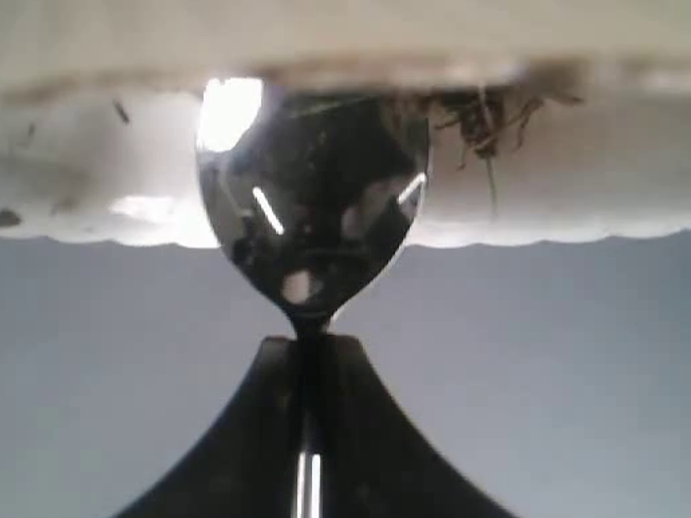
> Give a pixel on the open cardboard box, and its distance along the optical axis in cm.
not visible
